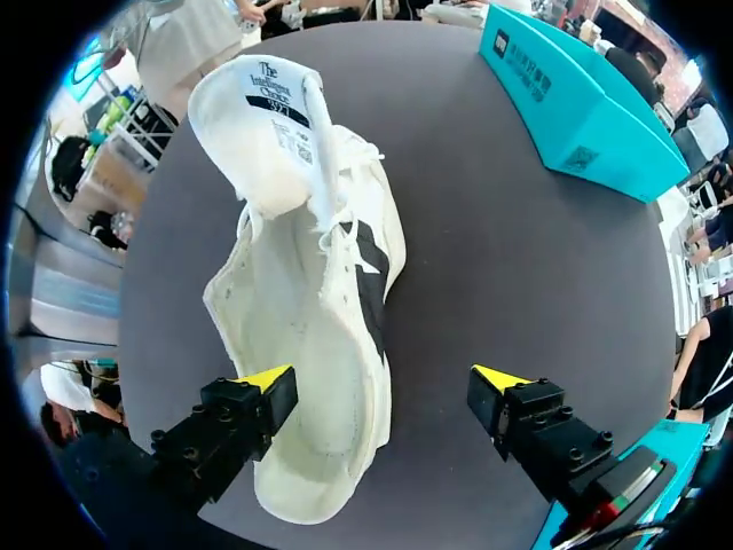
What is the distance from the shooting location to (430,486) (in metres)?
0.163

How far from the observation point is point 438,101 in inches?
10.09

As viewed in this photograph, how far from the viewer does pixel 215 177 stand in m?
0.240

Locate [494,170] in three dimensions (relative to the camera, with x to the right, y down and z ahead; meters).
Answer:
(0.124, -0.125, 0.229)

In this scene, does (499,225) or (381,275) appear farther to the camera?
(499,225)

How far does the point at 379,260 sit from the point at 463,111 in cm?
26.0

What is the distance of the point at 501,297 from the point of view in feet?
0.655

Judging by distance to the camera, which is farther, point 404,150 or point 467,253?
point 404,150

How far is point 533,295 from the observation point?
0.199m

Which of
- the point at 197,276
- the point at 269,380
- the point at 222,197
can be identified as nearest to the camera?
the point at 269,380

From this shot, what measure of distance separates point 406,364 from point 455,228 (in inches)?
5.11

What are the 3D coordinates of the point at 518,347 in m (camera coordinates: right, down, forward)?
(0.123, 0.060, 0.189)

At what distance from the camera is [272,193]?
112 millimetres

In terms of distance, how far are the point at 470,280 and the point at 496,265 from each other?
0.031 metres

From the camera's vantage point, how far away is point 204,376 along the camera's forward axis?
0.617 feet

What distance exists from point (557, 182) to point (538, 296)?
15.7 centimetres

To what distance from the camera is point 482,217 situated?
0.216 meters
